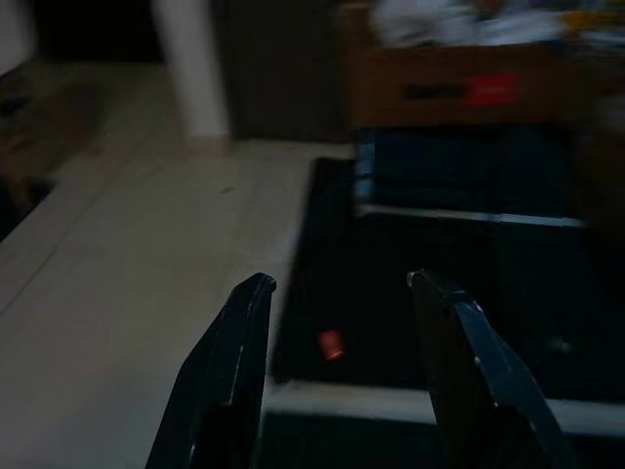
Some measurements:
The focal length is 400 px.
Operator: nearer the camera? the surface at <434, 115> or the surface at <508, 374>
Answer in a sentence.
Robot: The surface at <508, 374> is closest.
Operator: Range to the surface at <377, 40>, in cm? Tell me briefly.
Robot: About 89.5 centimetres.
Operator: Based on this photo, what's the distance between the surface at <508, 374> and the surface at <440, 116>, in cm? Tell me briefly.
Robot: Somewhere around 87.3 centimetres.
